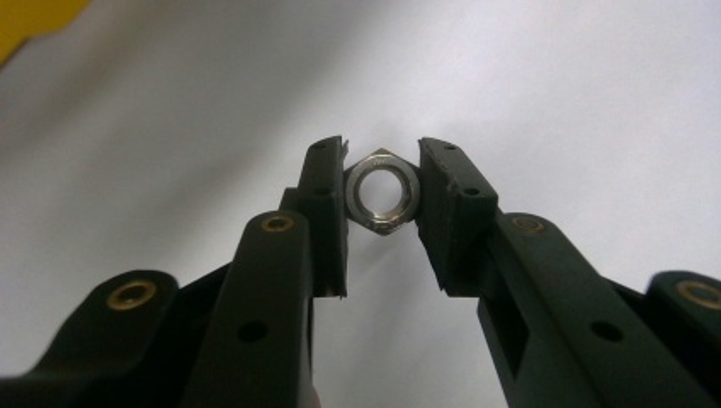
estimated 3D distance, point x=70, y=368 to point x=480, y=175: 8.6cm
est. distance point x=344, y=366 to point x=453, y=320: 4.2cm
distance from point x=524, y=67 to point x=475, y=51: 1.9cm
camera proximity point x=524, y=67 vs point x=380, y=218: point x=380, y=218
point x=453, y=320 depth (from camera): 13.3cm
